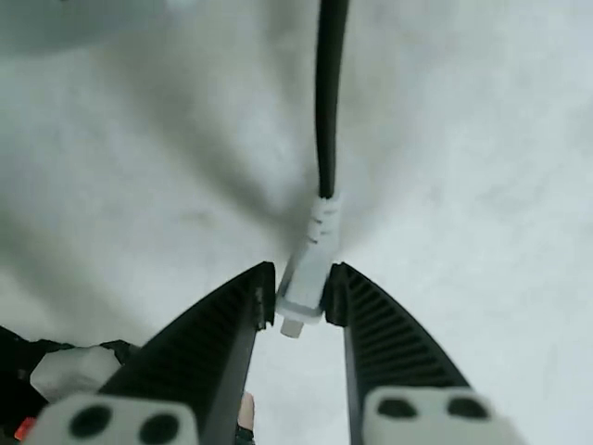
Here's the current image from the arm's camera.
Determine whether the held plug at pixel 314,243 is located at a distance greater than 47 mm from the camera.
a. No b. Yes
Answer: b
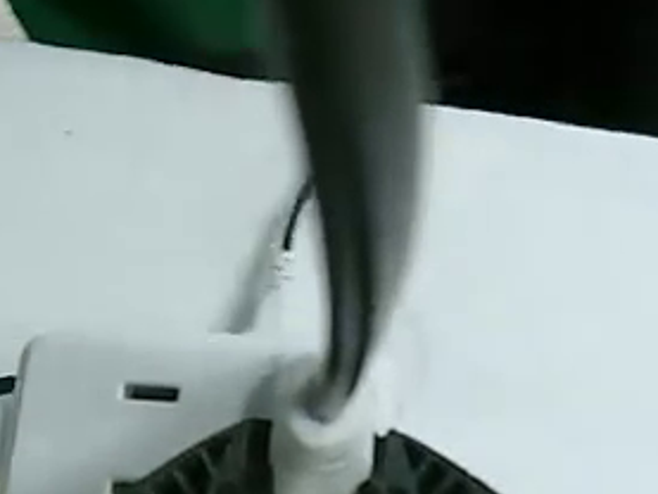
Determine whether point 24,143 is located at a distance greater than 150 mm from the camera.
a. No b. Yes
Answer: b
